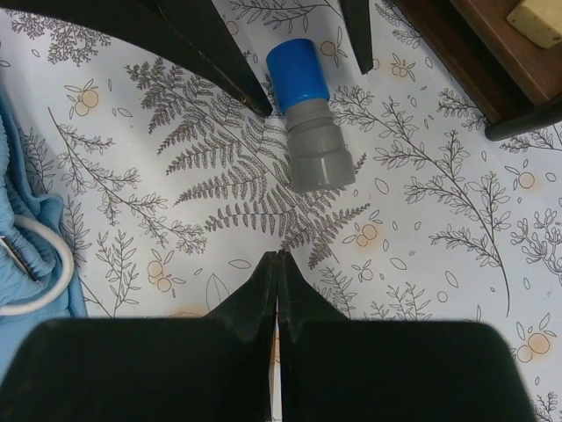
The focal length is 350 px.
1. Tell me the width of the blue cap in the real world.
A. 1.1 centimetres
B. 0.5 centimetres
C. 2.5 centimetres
C
